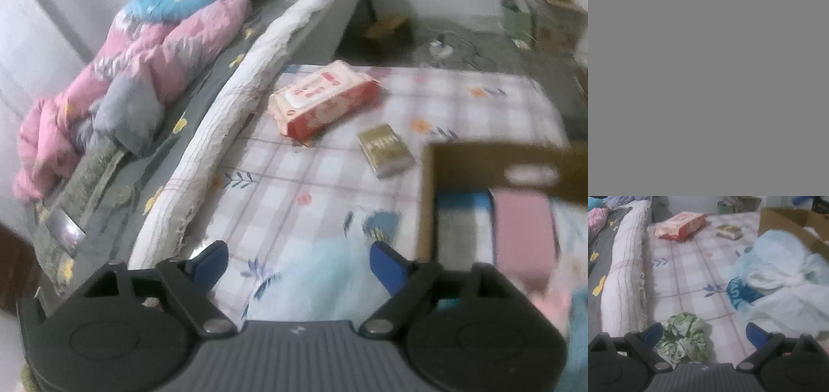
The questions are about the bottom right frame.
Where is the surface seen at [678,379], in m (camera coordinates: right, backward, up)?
(-0.012, -0.051, -0.036)

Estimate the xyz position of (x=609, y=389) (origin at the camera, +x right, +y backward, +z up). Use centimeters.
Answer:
(-3.9, -3.6, -3.8)

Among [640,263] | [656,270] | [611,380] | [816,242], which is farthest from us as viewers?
[656,270]

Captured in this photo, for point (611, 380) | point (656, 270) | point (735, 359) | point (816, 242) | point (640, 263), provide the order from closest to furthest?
point (611, 380), point (735, 359), point (816, 242), point (640, 263), point (656, 270)

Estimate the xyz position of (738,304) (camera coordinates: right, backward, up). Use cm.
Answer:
(5.3, -24.4, -1.9)

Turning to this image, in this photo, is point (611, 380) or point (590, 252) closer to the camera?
point (611, 380)

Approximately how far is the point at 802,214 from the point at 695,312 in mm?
531

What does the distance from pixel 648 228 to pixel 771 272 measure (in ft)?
1.768

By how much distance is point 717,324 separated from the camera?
0.780ft

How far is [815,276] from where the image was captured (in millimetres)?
164

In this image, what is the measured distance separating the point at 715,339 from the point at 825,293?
181 millimetres

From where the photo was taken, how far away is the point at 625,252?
29.3 cm

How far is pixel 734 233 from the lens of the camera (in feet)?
1.343

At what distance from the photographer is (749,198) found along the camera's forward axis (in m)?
1.389

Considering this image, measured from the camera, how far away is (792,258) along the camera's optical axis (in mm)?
188

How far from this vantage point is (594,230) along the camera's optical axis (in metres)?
0.518

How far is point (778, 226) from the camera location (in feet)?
1.011

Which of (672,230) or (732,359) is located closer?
(732,359)

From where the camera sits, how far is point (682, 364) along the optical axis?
61 mm

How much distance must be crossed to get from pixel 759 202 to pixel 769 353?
6.286 feet

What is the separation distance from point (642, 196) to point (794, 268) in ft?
4.686

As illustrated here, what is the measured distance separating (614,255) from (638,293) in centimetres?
17.6

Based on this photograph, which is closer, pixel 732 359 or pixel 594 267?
pixel 732 359
